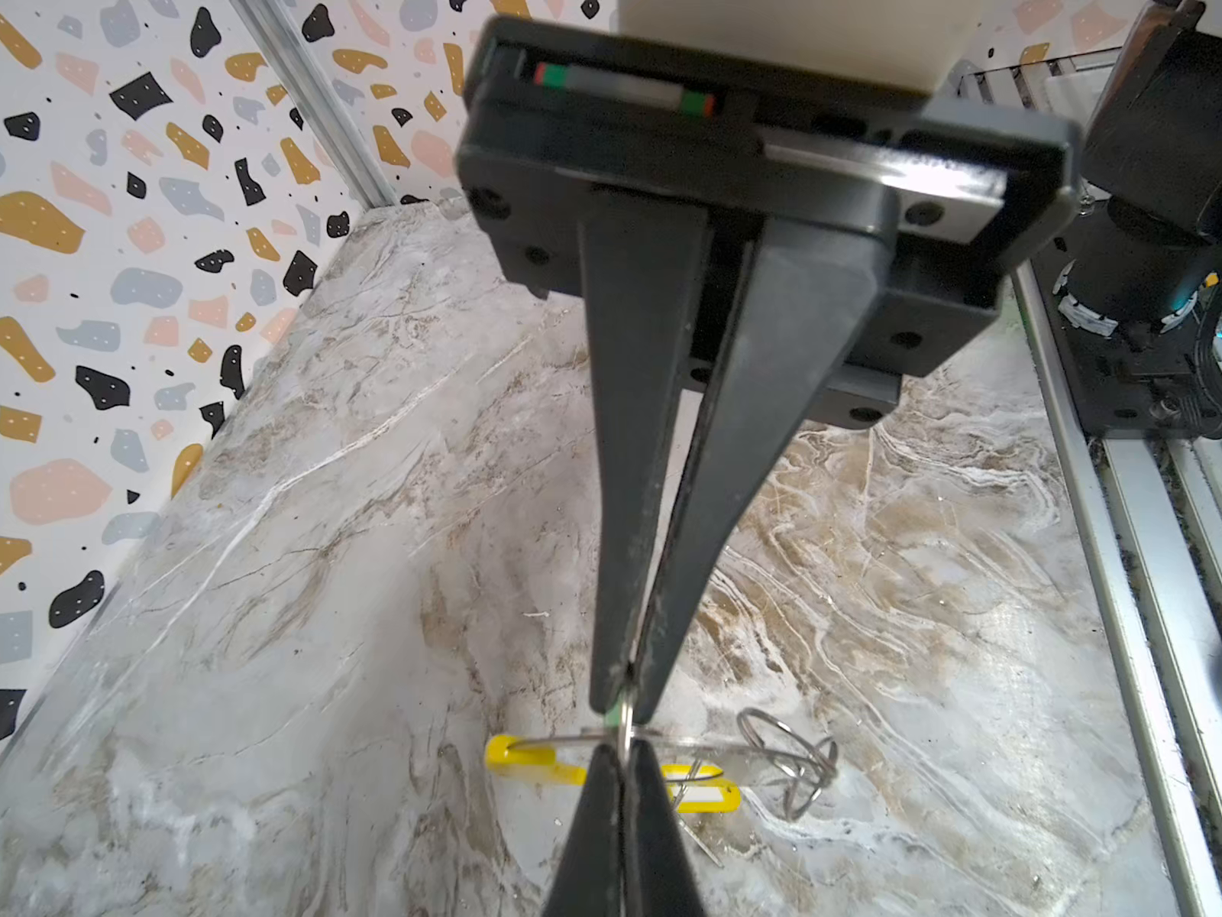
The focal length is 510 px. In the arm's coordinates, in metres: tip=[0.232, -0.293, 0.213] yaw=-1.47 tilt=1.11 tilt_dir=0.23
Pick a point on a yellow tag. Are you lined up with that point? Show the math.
Yellow tag: pixel (704, 793)
Spot straight below the gripper: (711, 844)
Gap right in the image ≈ -0.001 m
Gap up in the image ≈ 0.020 m
Image right, in the arm's axes = (cos(yaw), sin(yaw)) = (cos(-1.47), sin(-1.47)) = (0.101, -0.995)
Image up, in the arm's axes = (-sin(yaw), cos(yaw)) = (0.995, 0.101)
Move = gap right × image right + gap up × image up = -0.001 × (0.101, -0.995) + 0.020 × (0.995, 0.101) = (0.020, 0.003) m
Target = tip + move = (0.232, -0.293) + (0.020, 0.003) = (0.252, -0.290) m
Length of the move = √(0.020² + 0.003²) = 0.02022 m
Lined up (within 0.02 m)? 0.02022 ≥ 0.02, so no
